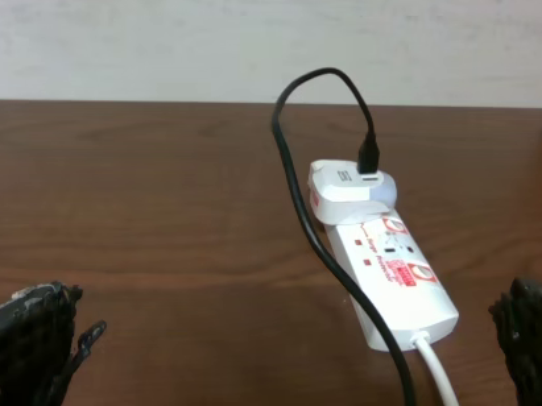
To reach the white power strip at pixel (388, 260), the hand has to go right.
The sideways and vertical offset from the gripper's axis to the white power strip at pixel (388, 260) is 8.2 cm right and 12.8 cm down.
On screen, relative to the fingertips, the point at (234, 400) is lower.
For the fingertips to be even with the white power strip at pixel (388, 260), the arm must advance 19.4 cm.
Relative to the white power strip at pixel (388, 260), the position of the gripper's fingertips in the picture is lower.
